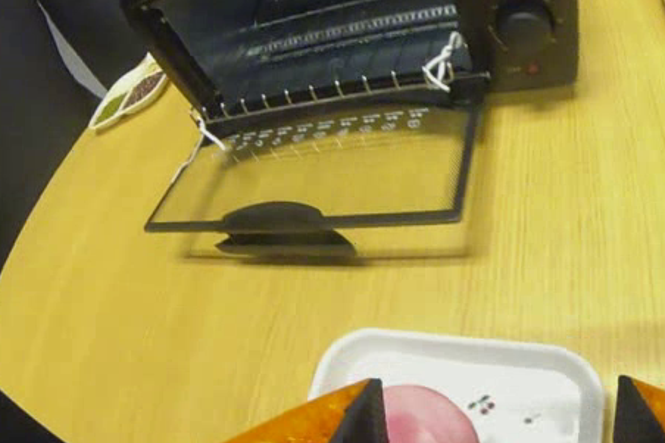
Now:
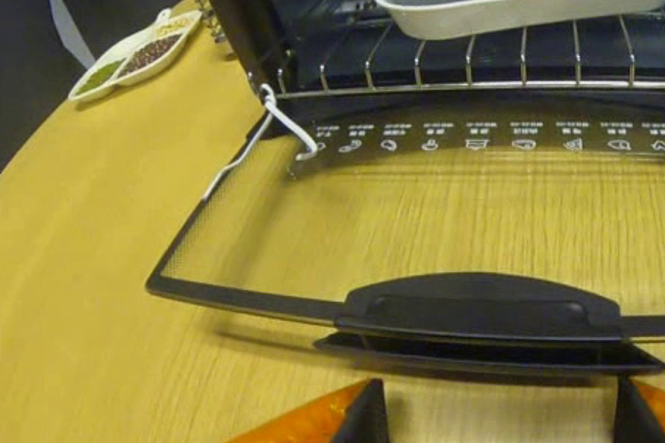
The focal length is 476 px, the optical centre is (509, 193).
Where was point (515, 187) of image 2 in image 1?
[337, 158]
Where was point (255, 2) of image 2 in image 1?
[192, 71]
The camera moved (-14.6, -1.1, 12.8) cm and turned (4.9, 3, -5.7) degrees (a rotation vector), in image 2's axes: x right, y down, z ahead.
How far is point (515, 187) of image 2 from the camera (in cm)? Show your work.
Same point in image 1: (337, 158)
Lens distortion: too large to triangulate
Depth by eye ≈ 20.0 cm
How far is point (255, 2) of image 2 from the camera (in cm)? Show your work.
Same point in image 1: (192, 71)
Lens distortion: too large to triangulate
Depth by eye ≈ 18.1 cm
